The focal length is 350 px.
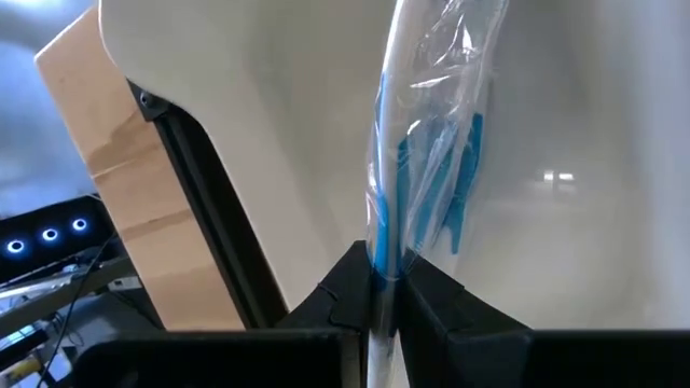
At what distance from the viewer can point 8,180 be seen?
1.97m

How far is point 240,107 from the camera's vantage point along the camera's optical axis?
144 mm

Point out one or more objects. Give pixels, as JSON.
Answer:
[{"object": "wrapped blue toothbrush", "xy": [415, 184]}]

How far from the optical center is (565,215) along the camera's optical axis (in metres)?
0.14

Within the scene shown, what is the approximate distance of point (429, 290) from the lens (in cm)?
7.4

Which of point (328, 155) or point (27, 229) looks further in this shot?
point (27, 229)

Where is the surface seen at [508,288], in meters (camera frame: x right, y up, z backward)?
(0.074, -0.042, -0.161)

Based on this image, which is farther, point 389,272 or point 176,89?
point 176,89

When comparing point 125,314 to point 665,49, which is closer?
point 665,49

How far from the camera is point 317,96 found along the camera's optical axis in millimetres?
160

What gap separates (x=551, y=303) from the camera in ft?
0.51

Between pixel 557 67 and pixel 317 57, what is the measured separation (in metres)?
0.10

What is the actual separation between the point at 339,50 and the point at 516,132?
0.08 m

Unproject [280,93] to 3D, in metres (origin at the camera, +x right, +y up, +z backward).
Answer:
(-0.031, 0.048, -0.160)

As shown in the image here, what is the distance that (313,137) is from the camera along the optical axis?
0.16 metres

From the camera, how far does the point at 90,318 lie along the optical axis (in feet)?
5.22

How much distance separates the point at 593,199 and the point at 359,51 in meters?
0.11

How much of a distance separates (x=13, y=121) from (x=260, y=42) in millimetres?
2345
